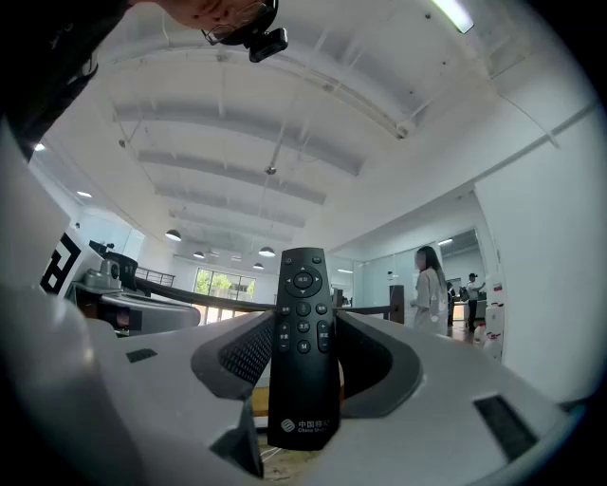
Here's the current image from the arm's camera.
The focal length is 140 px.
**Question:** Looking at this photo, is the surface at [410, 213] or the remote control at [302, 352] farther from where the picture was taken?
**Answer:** the surface at [410, 213]

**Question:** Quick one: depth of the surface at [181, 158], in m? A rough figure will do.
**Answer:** 2.59 m

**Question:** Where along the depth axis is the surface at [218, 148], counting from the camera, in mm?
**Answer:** 2491 mm

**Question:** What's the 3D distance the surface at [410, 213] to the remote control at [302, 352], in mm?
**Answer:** 2057 mm

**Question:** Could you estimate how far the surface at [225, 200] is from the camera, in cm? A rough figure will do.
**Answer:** 426 cm

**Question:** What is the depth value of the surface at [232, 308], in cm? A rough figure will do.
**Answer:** 89 cm

